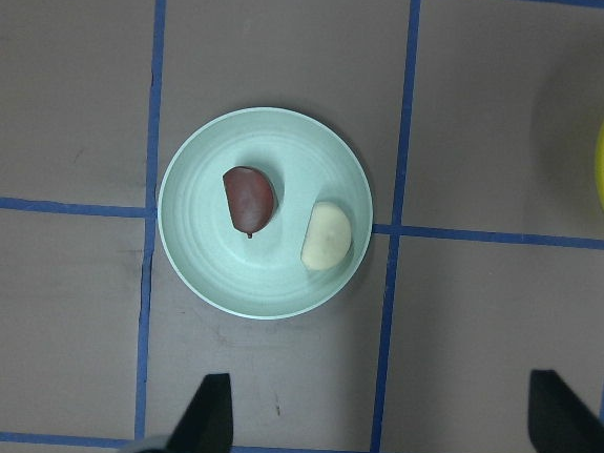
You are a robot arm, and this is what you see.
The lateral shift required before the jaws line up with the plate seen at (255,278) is 96 mm to the left.
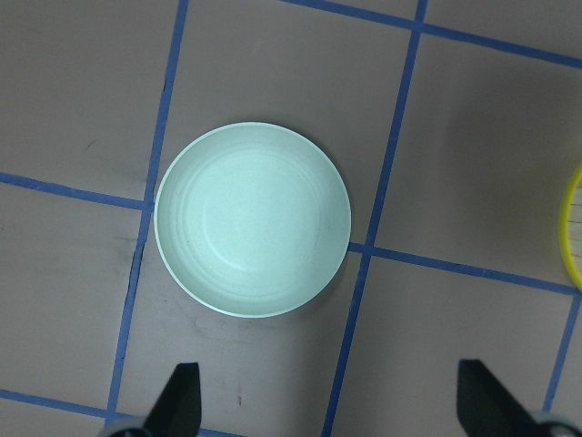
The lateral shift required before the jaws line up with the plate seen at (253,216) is 56 mm to the left.
